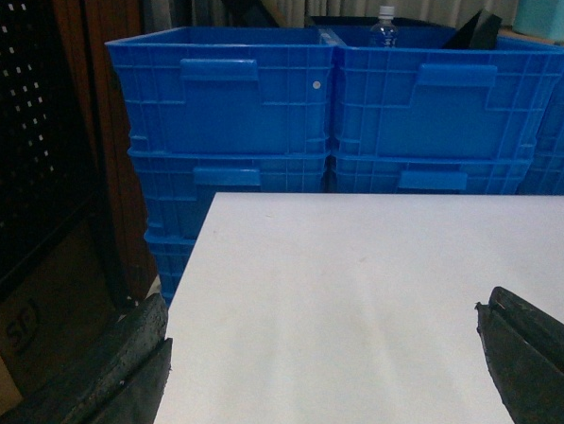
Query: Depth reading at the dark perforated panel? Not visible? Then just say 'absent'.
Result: 81.4 cm
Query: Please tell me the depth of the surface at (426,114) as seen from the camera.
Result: 54.7 cm
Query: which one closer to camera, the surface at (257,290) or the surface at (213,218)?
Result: the surface at (257,290)
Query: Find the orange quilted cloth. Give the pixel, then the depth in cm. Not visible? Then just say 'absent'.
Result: absent
